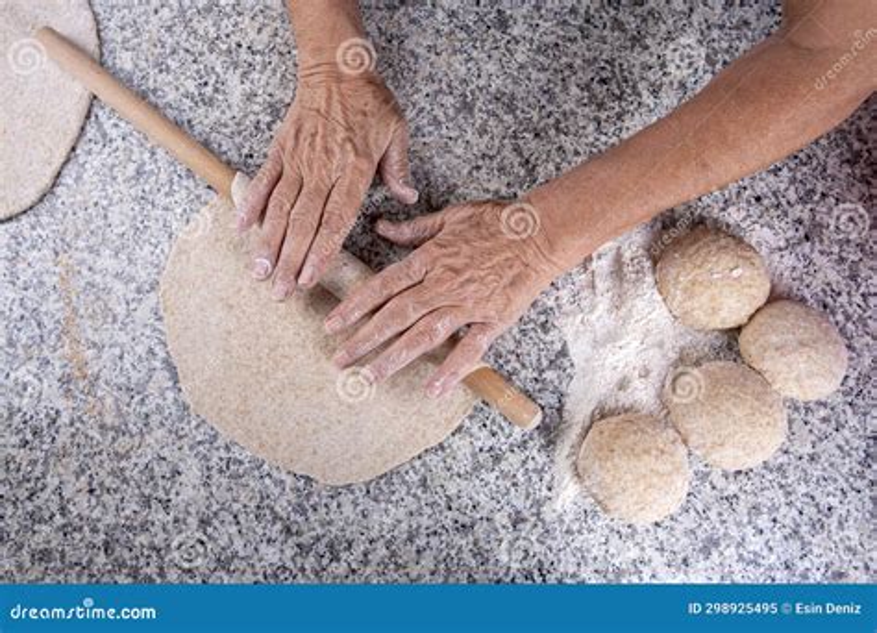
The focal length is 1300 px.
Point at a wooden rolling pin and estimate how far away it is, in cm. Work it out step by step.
Location: (224, 182)
Edge pixels: (36, 34), (535, 422)
Span in pixels = sqrt((535 - 36)^2 + (422 - 34)^2) = 632 px
True span ≈ 46.4 cm
Depth = focal length * true span / span in pixels = 1300 * 46.4 / 632 = 95.4 cm
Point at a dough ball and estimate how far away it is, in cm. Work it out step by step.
Location: (726, 413)
Edge pixels: (668, 380), (778, 446)
Span in pixels = sqrt((778 - 668)^2 + (446 - 380)^2) = 128 px
True span ≈ 8.9 cm
Depth = focal length * true span / span in pixels = 1300 * 8.9 / 128 = 90.4 cm
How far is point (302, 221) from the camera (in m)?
0.892
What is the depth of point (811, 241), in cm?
95.9
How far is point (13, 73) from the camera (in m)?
1.003
